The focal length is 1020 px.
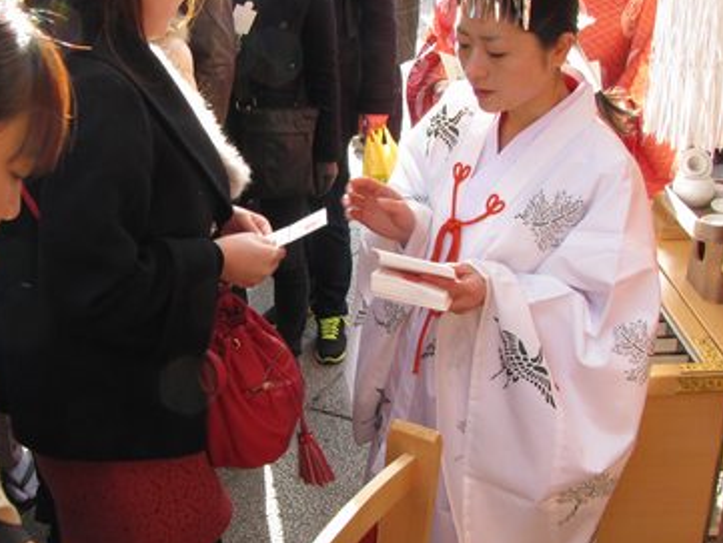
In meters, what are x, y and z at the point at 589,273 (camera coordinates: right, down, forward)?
(0.44, 0.01, 2.03)

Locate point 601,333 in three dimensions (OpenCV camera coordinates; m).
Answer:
(0.46, 0.12, 2.03)

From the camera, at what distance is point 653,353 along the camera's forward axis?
2.29m

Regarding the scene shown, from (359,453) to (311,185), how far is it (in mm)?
1018

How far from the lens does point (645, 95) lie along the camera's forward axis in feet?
9.91

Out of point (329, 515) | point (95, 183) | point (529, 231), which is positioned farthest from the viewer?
point (329, 515)

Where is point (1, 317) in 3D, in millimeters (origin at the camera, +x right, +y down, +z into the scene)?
(-720, 92, 1984)

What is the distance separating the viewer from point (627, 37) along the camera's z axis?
3.32 m

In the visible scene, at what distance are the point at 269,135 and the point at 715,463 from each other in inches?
79.4

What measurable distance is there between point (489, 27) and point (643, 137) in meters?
1.04

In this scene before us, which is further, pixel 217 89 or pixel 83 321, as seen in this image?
pixel 217 89

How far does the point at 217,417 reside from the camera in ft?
6.80

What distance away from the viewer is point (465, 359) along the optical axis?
213cm

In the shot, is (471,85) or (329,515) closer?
(471,85)

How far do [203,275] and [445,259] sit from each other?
0.55 metres

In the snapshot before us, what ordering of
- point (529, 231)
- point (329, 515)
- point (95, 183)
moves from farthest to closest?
point (329, 515), point (529, 231), point (95, 183)

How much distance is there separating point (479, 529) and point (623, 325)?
1.64 ft

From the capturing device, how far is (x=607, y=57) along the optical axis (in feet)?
10.9

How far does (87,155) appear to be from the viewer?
1758mm

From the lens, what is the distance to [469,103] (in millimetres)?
2358

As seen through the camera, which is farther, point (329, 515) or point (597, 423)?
point (329, 515)

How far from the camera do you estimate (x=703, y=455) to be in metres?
2.27

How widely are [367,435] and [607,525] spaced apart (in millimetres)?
576
